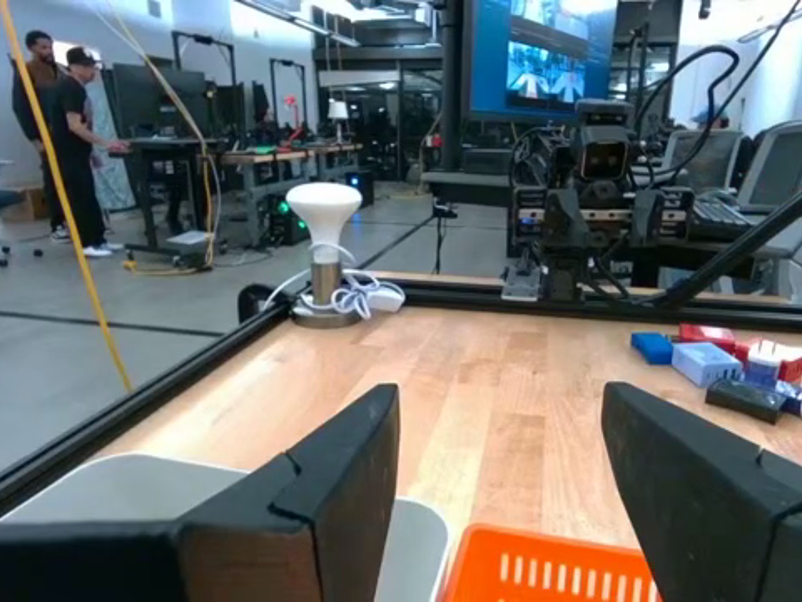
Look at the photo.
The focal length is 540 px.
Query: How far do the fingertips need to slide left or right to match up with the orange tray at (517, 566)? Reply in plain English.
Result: The sideways correction needed to align the end effector with the orange tray is 0.022 metres right.
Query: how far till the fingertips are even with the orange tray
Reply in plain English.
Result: In the gripper's forward direction, the gap from the tips to the orange tray measures 0.103 metres.
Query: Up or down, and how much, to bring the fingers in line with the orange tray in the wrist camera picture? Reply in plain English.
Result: In the gripper frame, the vertical correction needed to align with the orange tray is 0.148 metres down.
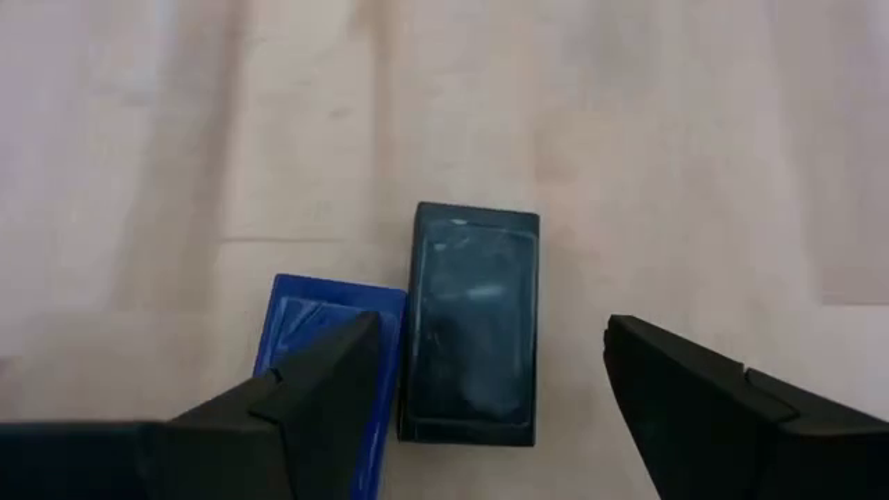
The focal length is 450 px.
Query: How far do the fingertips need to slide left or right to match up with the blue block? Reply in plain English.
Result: The sideways correction needed to align the end effector with the blue block is 0.041 metres left.
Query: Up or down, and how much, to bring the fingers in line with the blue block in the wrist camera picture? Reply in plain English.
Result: In the gripper frame, the vertical correction needed to align with the blue block is 0.009 metres up.
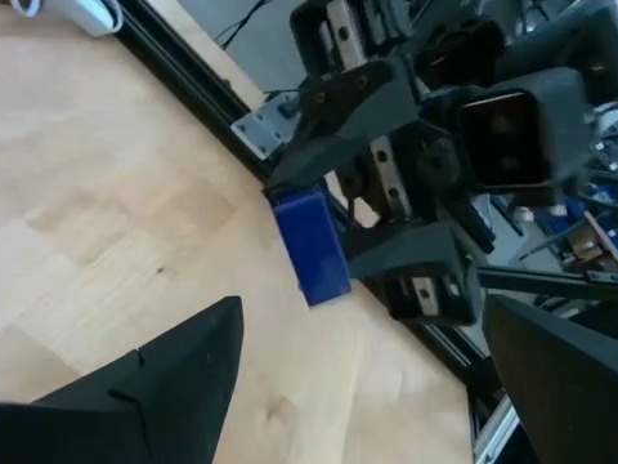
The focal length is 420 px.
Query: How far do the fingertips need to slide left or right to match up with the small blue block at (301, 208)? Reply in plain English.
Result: The sideways correction needed to align the end effector with the small blue block is 0.017 metres left.
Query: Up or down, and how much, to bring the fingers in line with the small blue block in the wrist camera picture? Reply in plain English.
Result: In the gripper frame, the vertical correction needed to align with the small blue block is 0.019 metres up.
